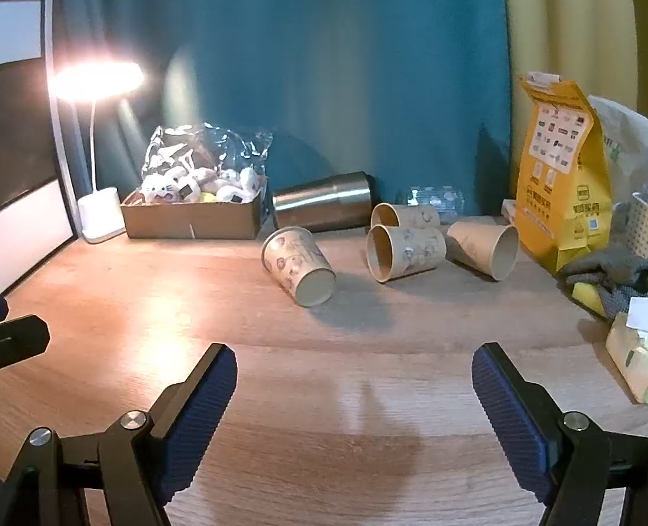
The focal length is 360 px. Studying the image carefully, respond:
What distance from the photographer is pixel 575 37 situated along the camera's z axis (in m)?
0.395

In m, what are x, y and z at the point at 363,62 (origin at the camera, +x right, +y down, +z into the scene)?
(0.059, -0.322, 0.516)

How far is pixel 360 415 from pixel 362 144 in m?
0.456

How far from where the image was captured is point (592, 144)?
1.076 feet

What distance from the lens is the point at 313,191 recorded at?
559 millimetres

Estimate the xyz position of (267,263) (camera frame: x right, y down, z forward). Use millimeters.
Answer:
(-68, 0, 437)

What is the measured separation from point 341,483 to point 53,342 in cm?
37.5

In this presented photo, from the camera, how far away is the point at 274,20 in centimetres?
49.1

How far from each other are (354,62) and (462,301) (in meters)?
0.405

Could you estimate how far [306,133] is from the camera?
1.958ft

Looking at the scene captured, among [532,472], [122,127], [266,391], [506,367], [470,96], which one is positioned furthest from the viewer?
[122,127]

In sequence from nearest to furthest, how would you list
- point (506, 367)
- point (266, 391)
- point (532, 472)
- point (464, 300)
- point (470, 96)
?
point (532, 472) → point (506, 367) → point (266, 391) → point (464, 300) → point (470, 96)

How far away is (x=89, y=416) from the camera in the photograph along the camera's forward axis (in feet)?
0.870

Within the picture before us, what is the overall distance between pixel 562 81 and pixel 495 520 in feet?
1.426

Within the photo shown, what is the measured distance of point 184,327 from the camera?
1.263ft

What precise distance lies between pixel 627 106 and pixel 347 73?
515 millimetres

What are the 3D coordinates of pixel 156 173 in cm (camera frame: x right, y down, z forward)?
(-29.0, -14.9, 56.2)

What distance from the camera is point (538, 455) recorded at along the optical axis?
0.205 feet

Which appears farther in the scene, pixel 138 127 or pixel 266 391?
pixel 138 127

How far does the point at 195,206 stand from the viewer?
21.76 inches

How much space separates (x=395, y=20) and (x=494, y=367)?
561 mm

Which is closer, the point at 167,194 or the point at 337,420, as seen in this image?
the point at 337,420
